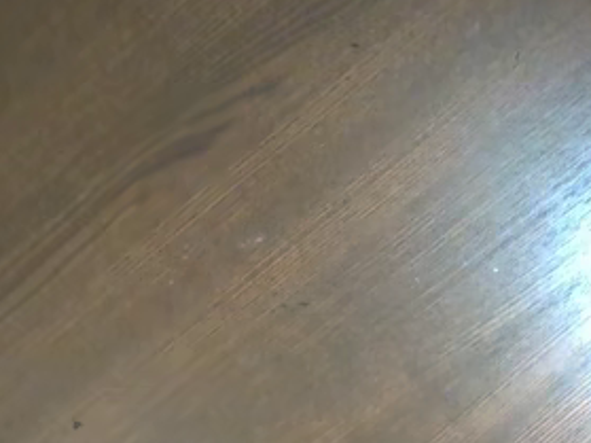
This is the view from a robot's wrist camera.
Along the camera's viewing axis, the spot at (187, 30) is 14 inches out.
The range from the camera to the spot at (337, 314) is 16 inches.
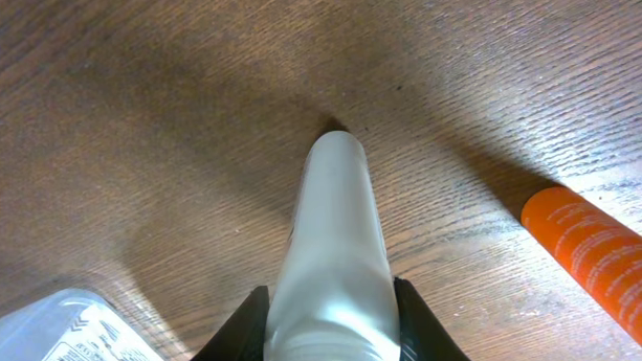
Along the camera's viewing axis, the container located at (69, 332) is 7 inches out.
The range from the camera to the orange tube located at (587, 254) is 5 inches.
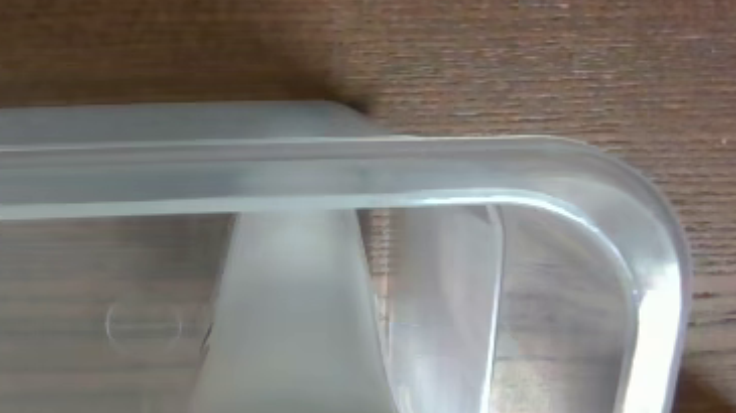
Along the camera's viewing axis, the spot at (523, 59) is 7 inches out.
The range from the camera to the spot at (176, 391) is 7 inches.
